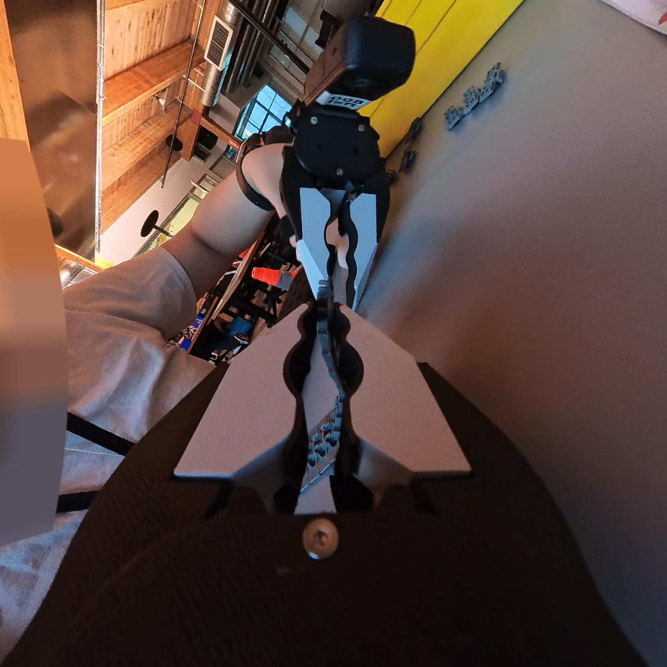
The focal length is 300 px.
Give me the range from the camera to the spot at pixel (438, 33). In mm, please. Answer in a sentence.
Seen from the camera, the spot at pixel (438, 33) lies at a depth of 302 mm.
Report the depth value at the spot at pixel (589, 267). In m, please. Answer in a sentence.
The depth of the spot at pixel (589, 267) is 0.11 m.
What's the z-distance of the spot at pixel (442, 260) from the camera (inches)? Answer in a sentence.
The spot at pixel (442, 260) is at a depth of 8 in.
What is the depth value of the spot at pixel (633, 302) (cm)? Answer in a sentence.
From the lens, the spot at pixel (633, 302) is about 10 cm away.
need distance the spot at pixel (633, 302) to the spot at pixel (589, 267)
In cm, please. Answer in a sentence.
The estimated distance from the spot at pixel (589, 267) to the spot at pixel (633, 302) is 2 cm.
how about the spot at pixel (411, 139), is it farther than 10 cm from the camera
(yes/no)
yes
